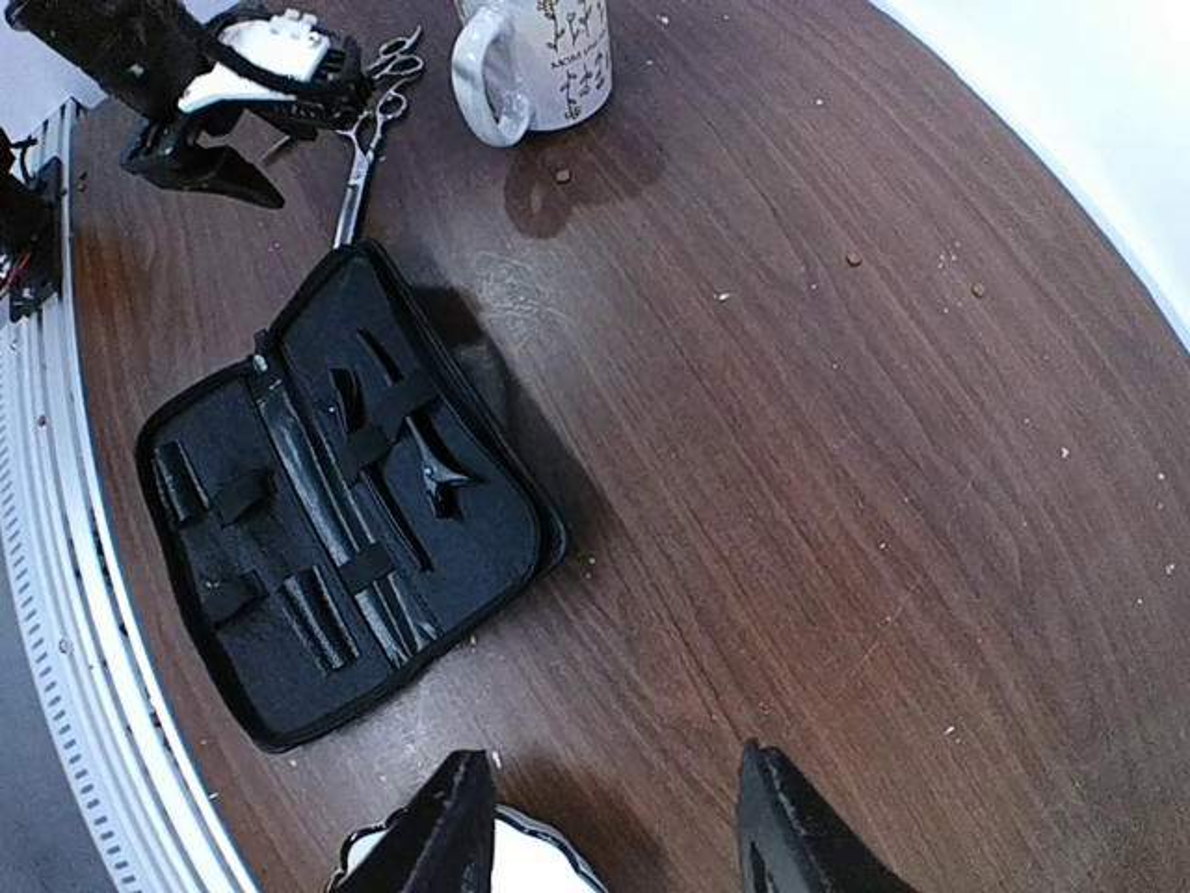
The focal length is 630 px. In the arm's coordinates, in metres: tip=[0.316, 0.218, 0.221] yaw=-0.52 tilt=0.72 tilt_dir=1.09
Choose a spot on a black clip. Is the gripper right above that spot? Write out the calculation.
Black clip: at (430, 451)
Spot straight below the gripper: (631, 684)
Error right in the image ≈ -0.090 m
Error up in the image ≈ 0.110 m
Image right, in the arm's axes = (cos(yaw), sin(yaw)) = (cos(-0.52), sin(-0.52)) = (0.868, -0.497)
Image up, in the arm's axes = (-sin(yaw), cos(yaw)) = (0.497, 0.868)
Move = error right × image right + error up × image up = -0.090 × (0.868, -0.497) + 0.110 × (0.497, 0.868) = (-0.023, 0.140) m
New position = tip + move = (0.316, 0.218) + (-0.023, 0.140) = (0.293, 0.358) m
Length of the move = √((-0.023)² + 0.140²) = 0.142 m
Lined up (within 0.02 m)? 0.142 ≥ 0.02, so no
